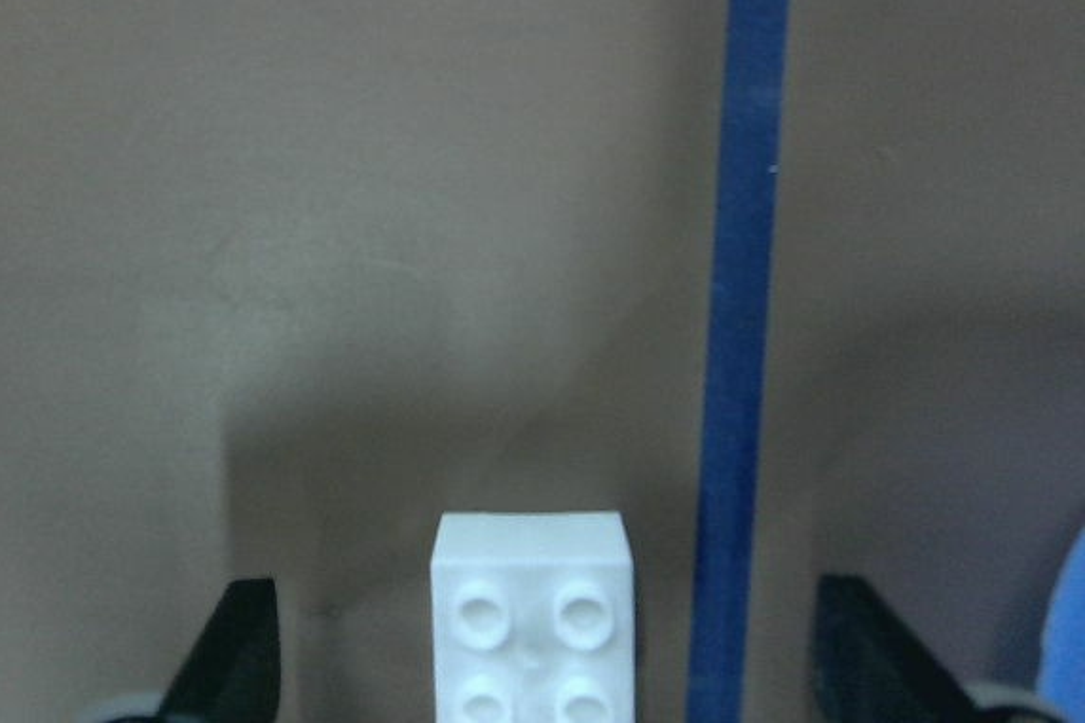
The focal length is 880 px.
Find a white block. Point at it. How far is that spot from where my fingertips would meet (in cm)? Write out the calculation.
Where the fingertips would meet: pixel (551, 586), depth ≈ 16.0 cm
White block: pixel (530, 589), depth ≈ 14.3 cm
Ahead = object depth − fingertip depth = 14.3 − 16.0 = -1.7 cm
Right of the fingertips ≈ -0.5 cm
Down from the fingertips ≈ -0.6 cm
Distance = √(ahead² + right² + down²) = √((-1.7)² + (-0.5)² + (-0.6)²) = 1.9 cm
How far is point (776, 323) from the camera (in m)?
0.16
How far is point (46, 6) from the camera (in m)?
0.16
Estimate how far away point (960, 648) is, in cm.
16.2
